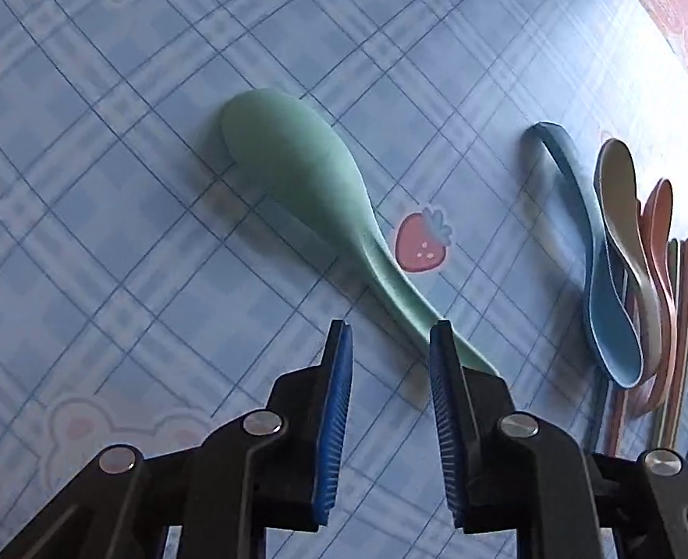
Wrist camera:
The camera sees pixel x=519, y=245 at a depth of 22.2 centimeters.
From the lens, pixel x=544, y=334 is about 22.5 centimeters away.
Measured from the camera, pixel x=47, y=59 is 13.9 centimeters away.
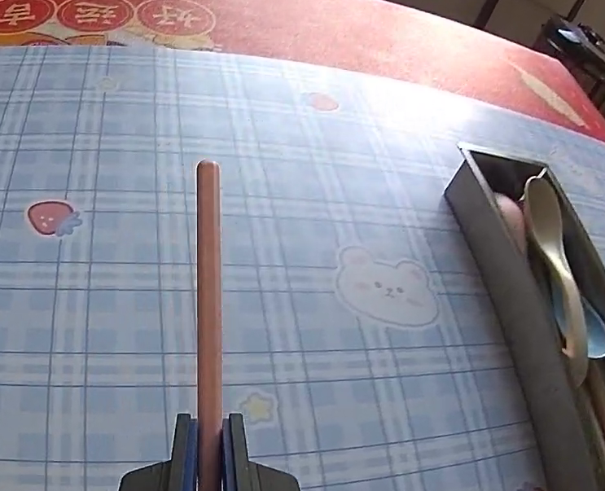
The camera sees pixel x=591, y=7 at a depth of 140.1 centimeters.
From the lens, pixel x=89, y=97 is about 31.1 centimeters away.
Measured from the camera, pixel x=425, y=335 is 27.1 centimeters away.
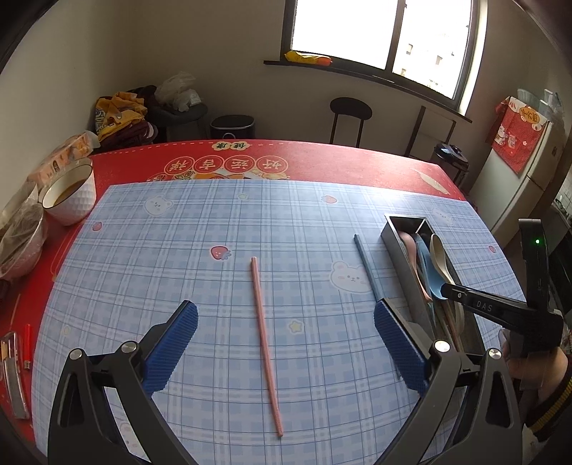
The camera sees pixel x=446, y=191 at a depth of 50.3 centimeters.
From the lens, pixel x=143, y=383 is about 5.2 centimeters away.
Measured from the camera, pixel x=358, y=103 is 101.0 centimeters away.
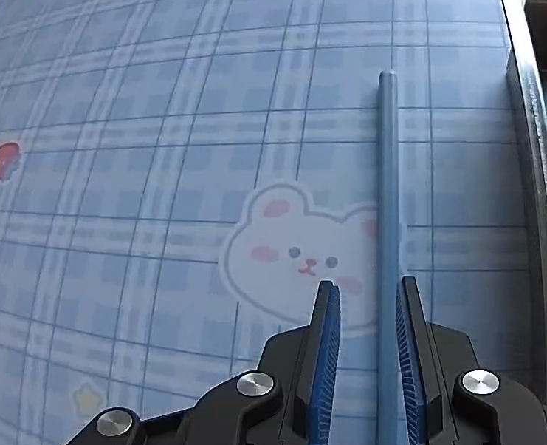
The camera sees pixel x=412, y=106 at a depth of 17.1 centimeters.
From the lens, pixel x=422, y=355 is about 8.3 centimeters away.
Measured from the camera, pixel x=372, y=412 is 13.5 centimeters away.
